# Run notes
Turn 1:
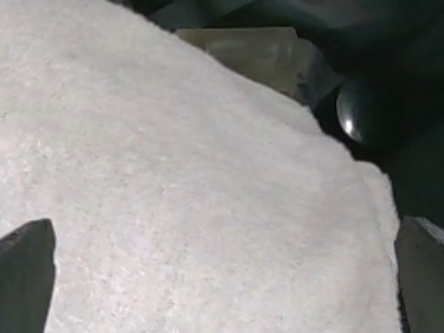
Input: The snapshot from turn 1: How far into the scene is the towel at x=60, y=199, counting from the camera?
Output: About 217mm from the camera.
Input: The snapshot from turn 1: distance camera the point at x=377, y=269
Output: Looks like 258mm.
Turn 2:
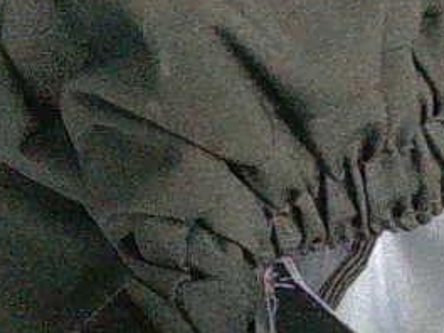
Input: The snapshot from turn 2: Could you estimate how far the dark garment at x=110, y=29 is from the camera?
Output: About 98mm from the camera.
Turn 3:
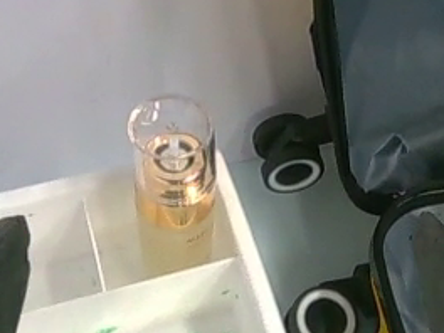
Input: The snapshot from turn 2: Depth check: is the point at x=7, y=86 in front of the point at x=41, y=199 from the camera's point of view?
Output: yes
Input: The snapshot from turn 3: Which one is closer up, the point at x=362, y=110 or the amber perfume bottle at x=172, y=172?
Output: The amber perfume bottle at x=172, y=172 is the nearer one.
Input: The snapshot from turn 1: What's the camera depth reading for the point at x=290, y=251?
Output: That's 245mm.
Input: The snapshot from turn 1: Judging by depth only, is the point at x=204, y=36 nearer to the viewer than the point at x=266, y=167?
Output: no
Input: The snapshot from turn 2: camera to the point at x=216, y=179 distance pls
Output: Depth: 94mm.
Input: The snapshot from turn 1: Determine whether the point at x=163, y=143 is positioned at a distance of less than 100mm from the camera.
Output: no
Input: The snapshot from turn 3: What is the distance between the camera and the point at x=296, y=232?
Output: The depth is 604mm.
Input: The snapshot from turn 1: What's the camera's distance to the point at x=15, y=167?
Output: Roughly 217mm from the viewpoint.
